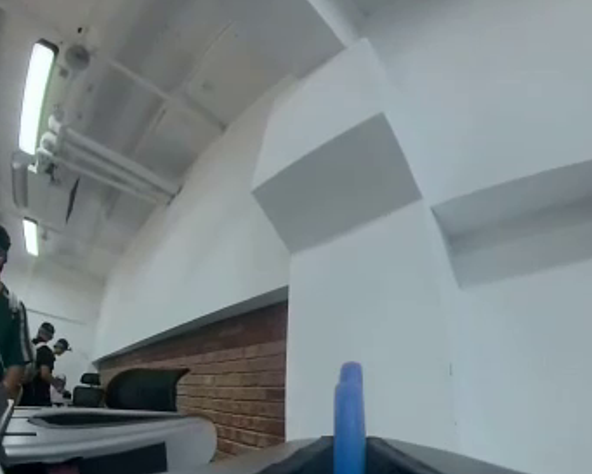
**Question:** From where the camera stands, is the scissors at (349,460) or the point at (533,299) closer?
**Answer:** Closer: the scissors at (349,460)

